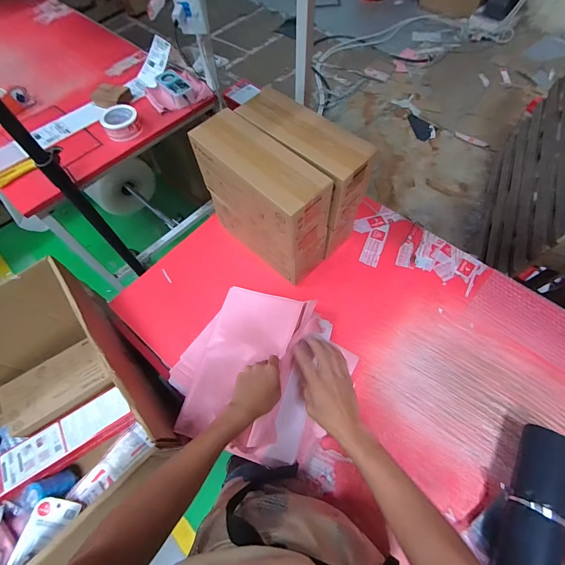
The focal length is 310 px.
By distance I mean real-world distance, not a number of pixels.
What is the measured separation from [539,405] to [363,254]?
491mm

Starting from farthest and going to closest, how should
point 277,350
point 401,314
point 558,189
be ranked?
point 558,189 → point 401,314 → point 277,350

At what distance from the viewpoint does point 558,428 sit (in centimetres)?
62.2

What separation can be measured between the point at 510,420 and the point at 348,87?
263.2 cm

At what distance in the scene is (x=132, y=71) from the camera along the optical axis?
114.0 cm

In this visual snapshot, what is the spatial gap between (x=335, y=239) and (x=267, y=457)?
48.1cm

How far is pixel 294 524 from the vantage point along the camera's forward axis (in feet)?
1.237

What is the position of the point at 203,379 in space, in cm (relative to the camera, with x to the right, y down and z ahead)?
(-16.2, 20.0, 63.3)

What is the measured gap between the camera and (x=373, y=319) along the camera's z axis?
725 mm

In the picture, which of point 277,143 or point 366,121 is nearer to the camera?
point 277,143

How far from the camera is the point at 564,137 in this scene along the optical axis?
4.497 feet

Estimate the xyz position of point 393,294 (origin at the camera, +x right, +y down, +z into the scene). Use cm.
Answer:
(27.2, 3.0, 75.9)

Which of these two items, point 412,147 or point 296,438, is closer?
point 296,438

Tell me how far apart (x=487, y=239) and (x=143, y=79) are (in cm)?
180.8

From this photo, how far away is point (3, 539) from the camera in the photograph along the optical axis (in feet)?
2.338

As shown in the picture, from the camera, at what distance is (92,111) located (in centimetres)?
102.9

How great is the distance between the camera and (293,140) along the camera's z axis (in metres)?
0.578

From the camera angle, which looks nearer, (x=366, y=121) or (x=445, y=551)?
(x=445, y=551)

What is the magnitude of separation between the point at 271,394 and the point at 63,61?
154.5 cm

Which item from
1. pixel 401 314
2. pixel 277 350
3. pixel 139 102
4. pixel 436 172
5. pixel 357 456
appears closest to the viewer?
pixel 357 456

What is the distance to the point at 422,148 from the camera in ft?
7.109

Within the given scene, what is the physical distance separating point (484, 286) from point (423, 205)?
1.314 m

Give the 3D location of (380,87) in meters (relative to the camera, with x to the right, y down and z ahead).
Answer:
(0.766, -1.526, 2.406)
